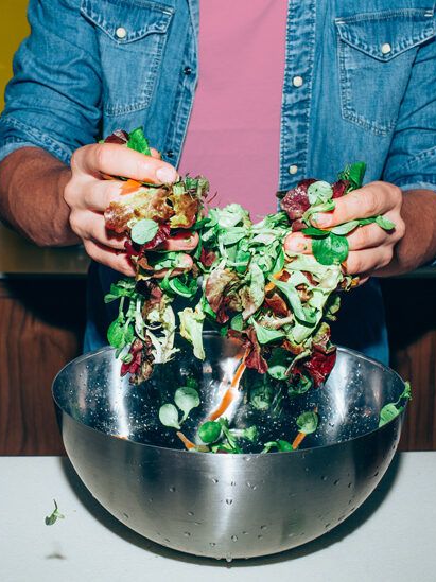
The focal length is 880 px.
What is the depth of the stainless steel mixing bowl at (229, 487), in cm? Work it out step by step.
Endpoints: (52, 399), (401, 434)
Actual size ≈ 32.8 cm
Apparent size = √((401 - 52)² + (434 - 399)²) = 351 px
Distance from the camera = focal length · actual size / apparent size = 880 · 32.8 / 351 = 82.2 cm
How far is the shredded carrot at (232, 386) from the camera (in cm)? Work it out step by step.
Endpoints: (243, 357), (209, 419)
Actual size ≈ 8.5 cm
Apparent size = √((243 - 209)² + (419 - 357)²) = 71 px
Distance from the camera = focal length · actual size / apparent size = 880 · 8.5 / 71 = 105.4 cm
